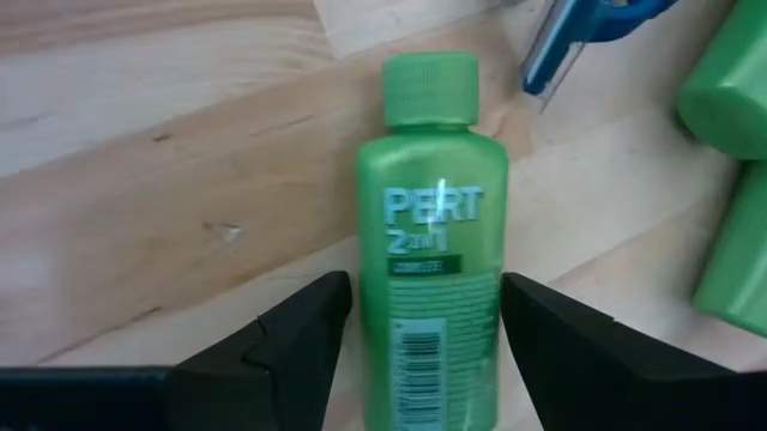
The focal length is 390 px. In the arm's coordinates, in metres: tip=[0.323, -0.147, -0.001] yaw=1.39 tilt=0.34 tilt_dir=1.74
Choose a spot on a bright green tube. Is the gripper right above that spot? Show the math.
Bright green tube: at (433, 263)
Where the gripper would land: (422, 286)
Gap right in the picture ≈ -0.009 m (measured in the arm's xy plane; from this camera angle, the point appears right of the landing spot)
Gap up in the picture ≈ 0.017 m
Picture right, in the arm's axes = (cos(yaw), sin(yaw)) = (cos(1.39), sin(1.39)) = (0.180, 0.984)
Picture up, in the arm's axes = (-sin(yaw), cos(yaw)) = (-0.984, 0.180)
Move = gap right × picture right + gap up × picture up = -0.009 × (0.180, 0.984) + 0.017 × (-0.984, 0.180) = (-0.018, -0.006) m
Target = tip + move = (0.323, -0.147) + (-0.018, -0.006) = (0.305, -0.153) m
Length of the move = √((-0.018)² + (-0.006)²) = 0.019 m
Lined up (within 0.02 m)? 0.019 < 0.02, so yes
